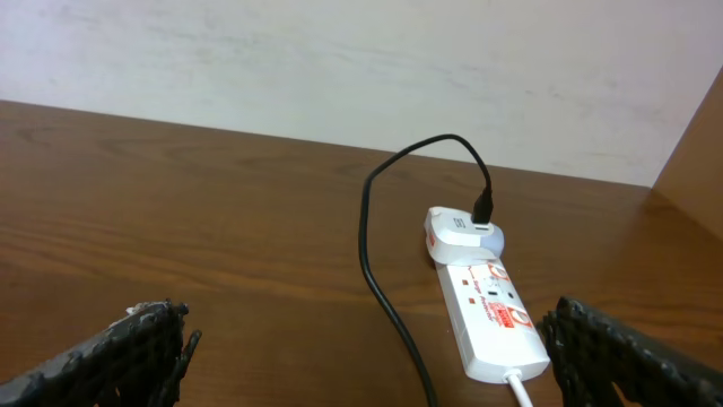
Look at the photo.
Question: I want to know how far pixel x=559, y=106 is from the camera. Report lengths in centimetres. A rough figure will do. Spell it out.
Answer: Fifty-nine centimetres

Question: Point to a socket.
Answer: x=488, y=308

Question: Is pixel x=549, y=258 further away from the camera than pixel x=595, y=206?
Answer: No

